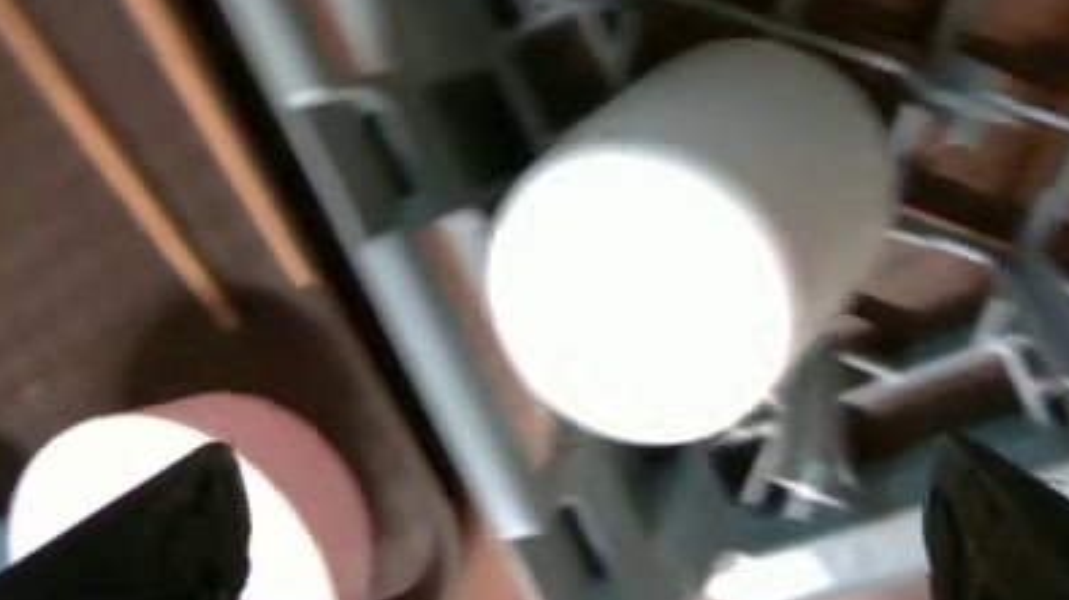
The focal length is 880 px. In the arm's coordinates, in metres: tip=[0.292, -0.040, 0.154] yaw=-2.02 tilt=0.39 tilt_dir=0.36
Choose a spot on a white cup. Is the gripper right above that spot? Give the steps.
White cup: at (690, 229)
Where the gripper would land: (669, 347)
Offset right in the picture ≈ 0.003 m
Offset up in the picture ≈ 0.021 m
Picture right, in the arm's axes = (cos(yaw), sin(yaw)) = (cos(-2.02), sin(-2.02)) = (-0.434, -0.901)
Picture up, in the arm's axes = (-sin(yaw), cos(yaw)) = (0.901, -0.434)
Move = offset right × picture right + offset up × picture up = 0.003 × (-0.434, -0.901) + 0.021 × (0.901, -0.434) = (0.018, -0.012) m
Goal = tip + move = (0.292, -0.040) + (0.018, -0.012) = (0.310, -0.052) m
Length of the move = √(0.018² + (-0.012)²) = 0.022 m
Lined up (within 0.02 m)? 0.022 ≥ 0.02, so no
